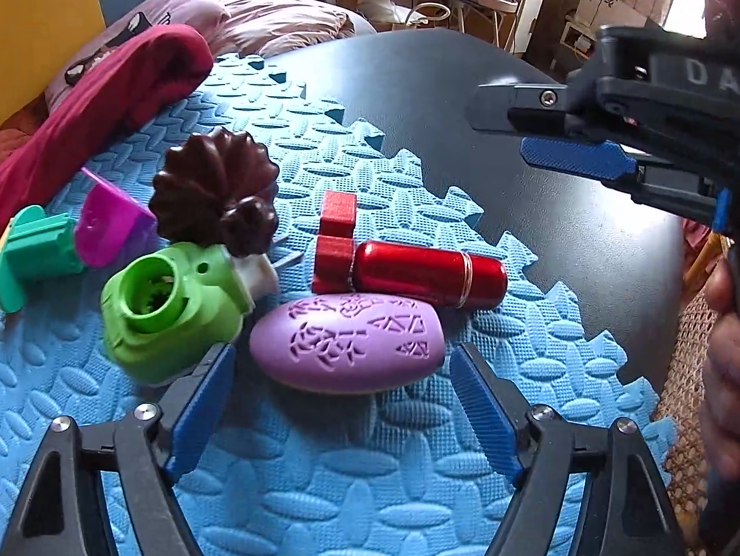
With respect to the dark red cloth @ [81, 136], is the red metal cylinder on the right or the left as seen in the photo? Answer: Right.
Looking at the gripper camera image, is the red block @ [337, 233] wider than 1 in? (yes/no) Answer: No.
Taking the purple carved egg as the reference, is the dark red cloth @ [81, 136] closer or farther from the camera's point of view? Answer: Farther.
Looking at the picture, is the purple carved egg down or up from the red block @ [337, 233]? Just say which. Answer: Down.
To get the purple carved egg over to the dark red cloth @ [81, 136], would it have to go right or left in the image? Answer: Left.
